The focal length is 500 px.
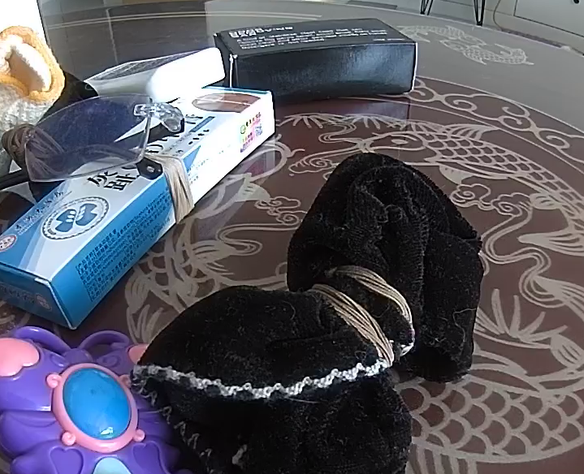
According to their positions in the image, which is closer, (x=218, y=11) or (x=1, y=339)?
(x=1, y=339)

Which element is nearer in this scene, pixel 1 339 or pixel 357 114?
pixel 1 339

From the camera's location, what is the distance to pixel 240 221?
0.192m

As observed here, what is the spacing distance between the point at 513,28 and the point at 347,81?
256.3cm

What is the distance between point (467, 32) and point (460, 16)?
233.2cm

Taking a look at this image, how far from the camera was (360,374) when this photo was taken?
0.307 ft

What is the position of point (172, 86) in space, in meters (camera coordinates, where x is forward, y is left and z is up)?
(0.231, 0.057, 0.075)

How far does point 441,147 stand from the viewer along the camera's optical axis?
0.782 ft

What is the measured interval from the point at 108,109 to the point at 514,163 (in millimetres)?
183

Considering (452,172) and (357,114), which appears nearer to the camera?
(452,172)

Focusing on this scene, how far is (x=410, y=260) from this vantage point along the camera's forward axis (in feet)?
0.381

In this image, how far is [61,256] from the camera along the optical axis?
0.469 feet

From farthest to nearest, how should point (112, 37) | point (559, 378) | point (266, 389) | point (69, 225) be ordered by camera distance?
1. point (112, 37)
2. point (69, 225)
3. point (559, 378)
4. point (266, 389)

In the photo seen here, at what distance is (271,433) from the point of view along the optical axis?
8.9cm

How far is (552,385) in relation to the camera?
0.429 feet

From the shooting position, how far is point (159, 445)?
4.01 inches

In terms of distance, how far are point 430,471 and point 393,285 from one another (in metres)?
0.049

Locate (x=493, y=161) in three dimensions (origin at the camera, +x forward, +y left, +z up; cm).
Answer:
(23.0, -9.6, 4.1)

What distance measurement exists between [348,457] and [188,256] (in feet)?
0.350

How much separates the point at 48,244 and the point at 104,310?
30 mm

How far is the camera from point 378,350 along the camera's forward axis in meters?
0.097

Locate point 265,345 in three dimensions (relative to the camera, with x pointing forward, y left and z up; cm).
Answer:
(9.6, 0.5, -2.1)

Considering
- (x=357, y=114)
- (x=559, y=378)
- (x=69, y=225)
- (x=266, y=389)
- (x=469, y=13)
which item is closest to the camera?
(x=266, y=389)
